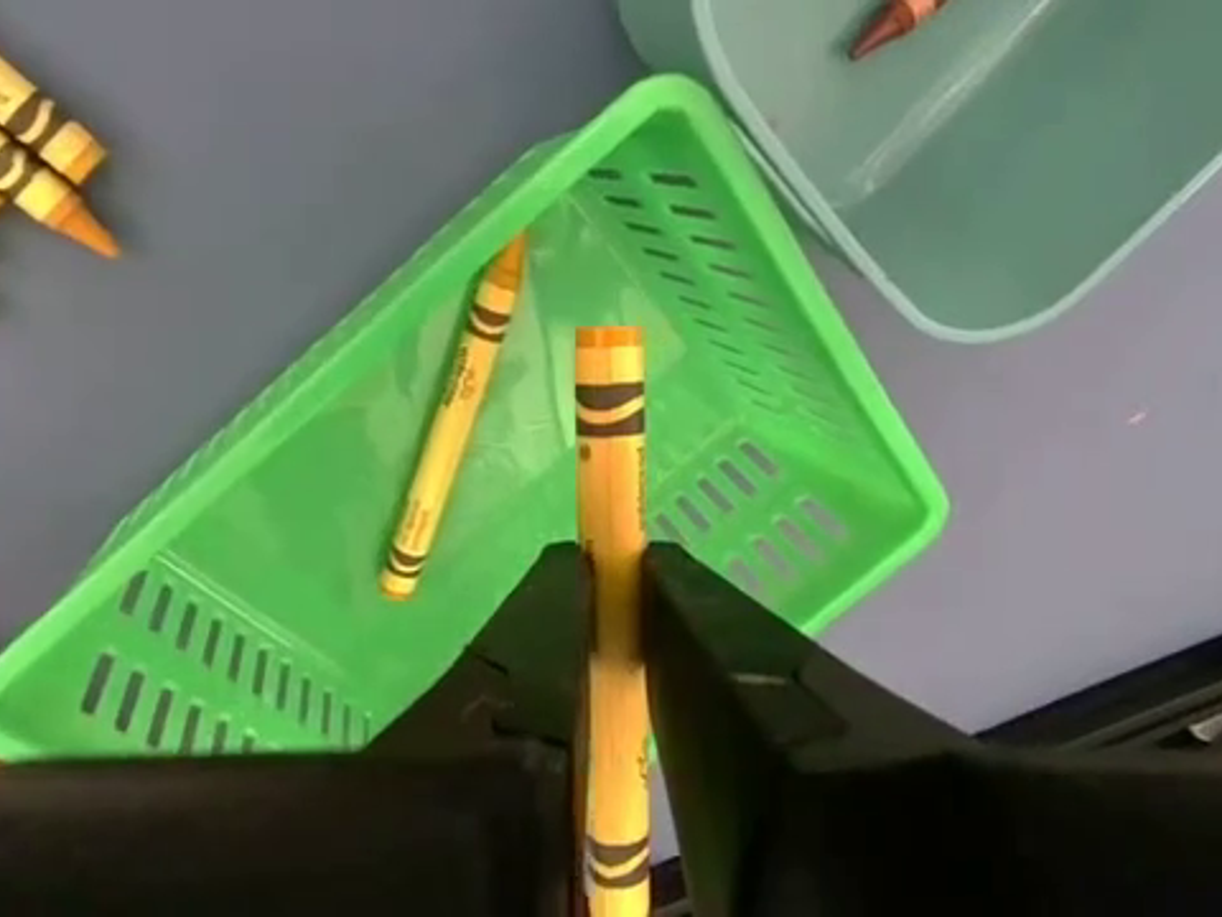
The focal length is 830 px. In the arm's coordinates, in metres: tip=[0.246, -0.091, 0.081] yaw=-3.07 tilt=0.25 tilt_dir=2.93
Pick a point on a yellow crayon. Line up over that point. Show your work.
Yellow crayon: pixel (607, 510)
Spot straight below the gripper: (491, 379)
Gap right in the image ≈ -0.003 m
Gap up in the image ≈ 0.015 m (measured parallel to the ground, though from here the point appears below the landing spot)
Image right, in the arm's axes = (cos(yaw), sin(yaw)) = (cos(-3.07), sin(-3.07)) = (-0.997, -0.072)
Image up, in the arm's axes = (-sin(yaw), cos(yaw)) = (0.072, -0.997)
Move = gap right × image right + gap up × image up = -0.003 × (-0.997, -0.072) + 0.015 × (0.072, -0.997) = (0.004, -0.015) m
Goal = tip + move = (0.246, -0.091) + (0.004, -0.015) = (0.250, -0.106) m
Length of the move = √(0.004² + (-0.015)²) = 0.016 m
Lined up before moving (within 0.02 m)? 0.016 < 0.02, so yes
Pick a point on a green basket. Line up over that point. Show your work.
Green basket: pixel (230, 599)
Spot straight below the gripper: (491, 379)
Gap right in the image ≈ -0.064 m
Gap up in the image ≈ -0.049 m
Image right, in the arm's axes = (cos(yaw), sin(yaw)) = (cos(-3.07), sin(-3.07)) = (-0.997, -0.072)
Image up, in the arm's axes = (-sin(yaw), cos(yaw)) = (0.072, -0.997)
Move = gap right × image right + gap up × image up = -0.064 × (-0.997, -0.072) + (-0.049) × (0.072, -0.997) = (0.060, 0.053) m
Goal = tip + move = (0.246, -0.091) + (0.060, 0.053) = (0.306, -0.038) m
Length of the move = √(0.060² + 0.053²) = 0.080 m
Lined up before moving (within 0.02 m)? 0.080 ≥ 0.02, so no
